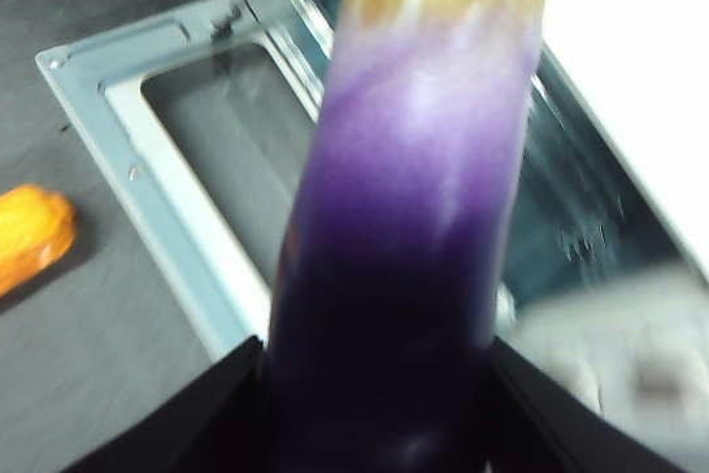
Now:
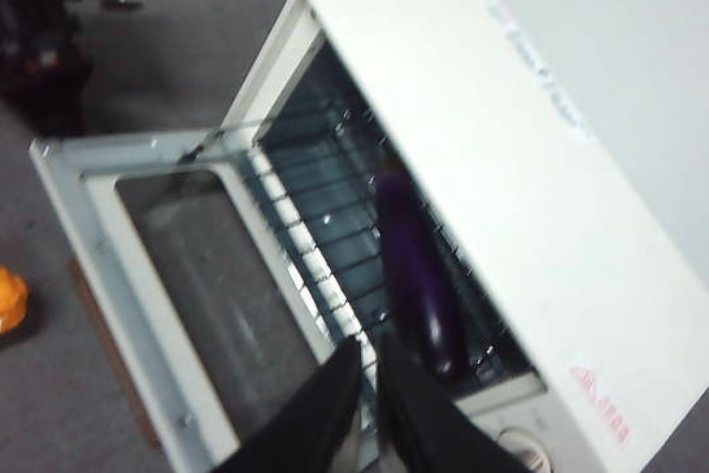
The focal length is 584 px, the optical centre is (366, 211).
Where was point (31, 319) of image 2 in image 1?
[84, 238]
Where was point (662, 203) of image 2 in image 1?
out of view
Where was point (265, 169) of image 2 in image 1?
[321, 25]
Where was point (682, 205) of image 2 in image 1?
out of view
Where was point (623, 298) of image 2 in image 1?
out of view
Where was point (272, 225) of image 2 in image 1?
hidden
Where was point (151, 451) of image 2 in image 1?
hidden
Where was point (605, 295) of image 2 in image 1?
out of view
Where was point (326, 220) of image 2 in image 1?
hidden
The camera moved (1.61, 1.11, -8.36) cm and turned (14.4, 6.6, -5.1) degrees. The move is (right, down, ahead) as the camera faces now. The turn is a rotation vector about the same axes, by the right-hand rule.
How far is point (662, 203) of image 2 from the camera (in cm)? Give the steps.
Same point in image 1: out of view, so can't triangulate
Estimated depth ≈ 71.9 cm
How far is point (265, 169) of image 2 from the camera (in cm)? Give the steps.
Same point in image 1: (321, 25)
Lens distortion: small
Without the rotation = (321, 25) rotated by (-14.4, -6.6, 5.1) degrees = (266, 170)
Shift in x = 266 - 265 = 1 px, too small to triangulate
Estimated depth ≈ 49.7 cm
